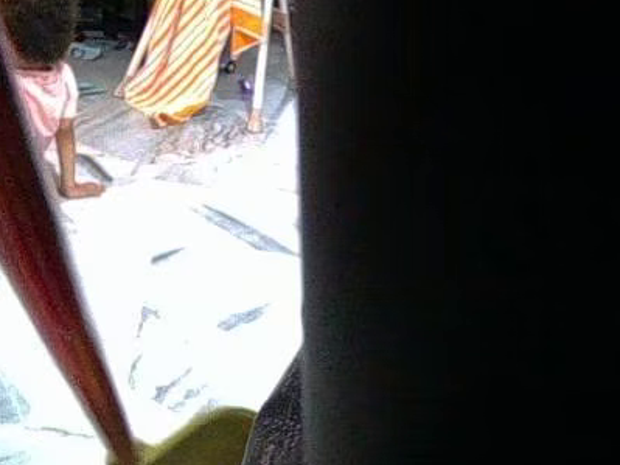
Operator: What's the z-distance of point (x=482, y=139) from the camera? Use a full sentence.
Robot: The photo places point (x=482, y=139) at a depth of 5.5 centimetres.
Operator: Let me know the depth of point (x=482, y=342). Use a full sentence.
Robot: Point (x=482, y=342) sits 6.0 centimetres from the camera.
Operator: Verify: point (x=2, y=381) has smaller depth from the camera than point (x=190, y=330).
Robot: Yes.
